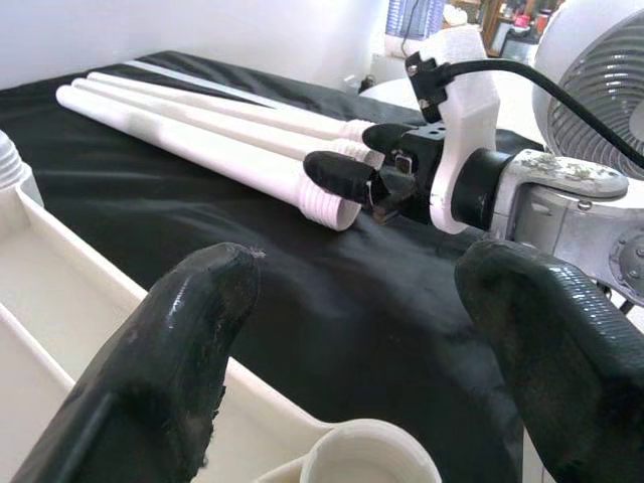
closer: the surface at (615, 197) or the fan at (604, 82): surface at (615, 197)
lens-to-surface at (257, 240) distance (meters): 0.304
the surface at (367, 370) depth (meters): 0.225
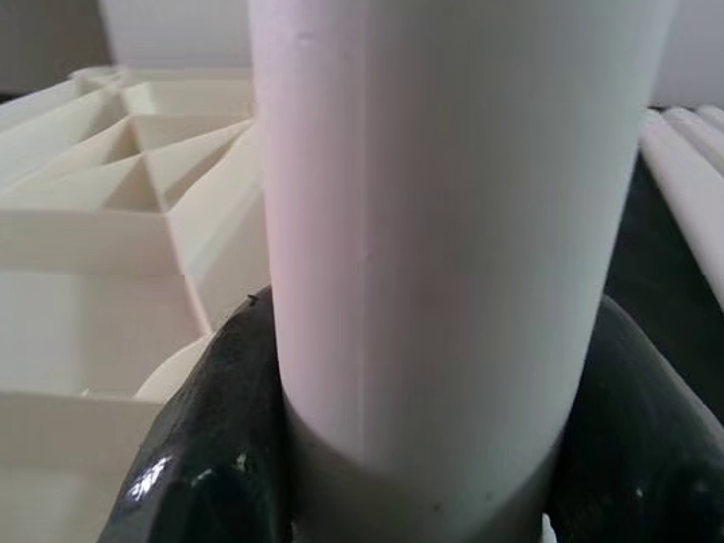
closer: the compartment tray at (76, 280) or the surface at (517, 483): surface at (517, 483)
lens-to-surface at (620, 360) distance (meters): 0.064
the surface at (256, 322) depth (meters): 0.070
